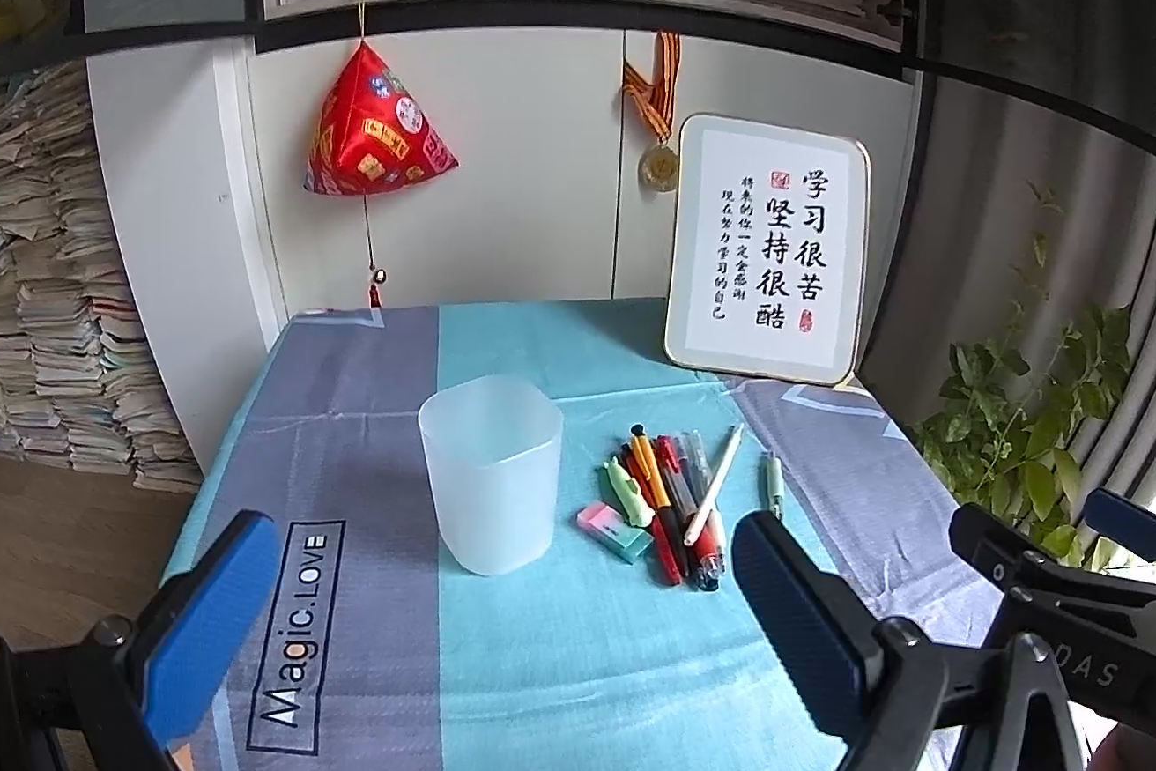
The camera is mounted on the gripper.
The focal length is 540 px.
To get the red hanging ornament more centred, should the arm rotate the camera a bit left?
yes
After a 180-degree roll of the camera about its lens axis, is the red hanging ornament pictured to the right or left of the pink-green eraser?
right
